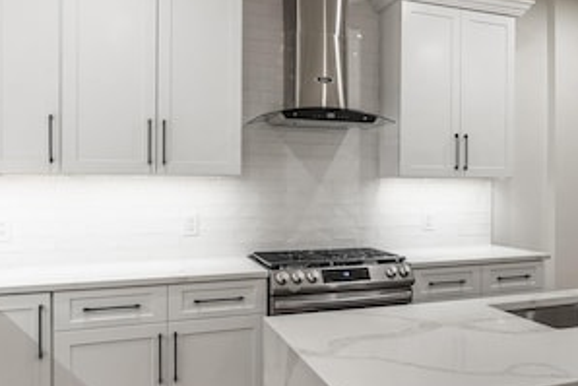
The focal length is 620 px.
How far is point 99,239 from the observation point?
11.7 ft

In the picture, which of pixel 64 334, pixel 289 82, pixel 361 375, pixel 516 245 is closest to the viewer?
pixel 361 375

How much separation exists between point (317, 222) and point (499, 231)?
1370 mm

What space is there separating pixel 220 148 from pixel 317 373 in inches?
82.8

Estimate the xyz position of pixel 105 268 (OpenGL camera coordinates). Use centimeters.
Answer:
(-90, -39, -333)

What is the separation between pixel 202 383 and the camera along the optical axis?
3.08 m

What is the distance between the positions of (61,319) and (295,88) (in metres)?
1.66

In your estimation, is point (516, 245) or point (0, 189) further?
point (516, 245)

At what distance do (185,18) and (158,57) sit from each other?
9.8 inches

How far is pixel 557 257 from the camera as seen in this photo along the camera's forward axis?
166 inches

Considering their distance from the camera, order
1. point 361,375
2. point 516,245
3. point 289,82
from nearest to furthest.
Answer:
point 361,375 → point 289,82 → point 516,245

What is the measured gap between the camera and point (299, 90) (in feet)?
11.5

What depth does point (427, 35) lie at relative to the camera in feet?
12.2

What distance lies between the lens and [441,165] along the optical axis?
3.75 m

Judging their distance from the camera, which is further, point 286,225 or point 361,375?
point 286,225

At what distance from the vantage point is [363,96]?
397 cm

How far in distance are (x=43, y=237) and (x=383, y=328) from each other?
2.27 meters

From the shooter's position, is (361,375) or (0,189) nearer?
(361,375)

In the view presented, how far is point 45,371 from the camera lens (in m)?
2.90

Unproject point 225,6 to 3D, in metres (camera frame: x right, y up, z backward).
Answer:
(-0.31, 0.98, -3.41)

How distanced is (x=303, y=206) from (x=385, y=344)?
225cm

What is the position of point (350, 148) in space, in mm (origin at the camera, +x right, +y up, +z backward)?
(404, 282, -3944)

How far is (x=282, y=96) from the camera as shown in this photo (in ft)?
12.5
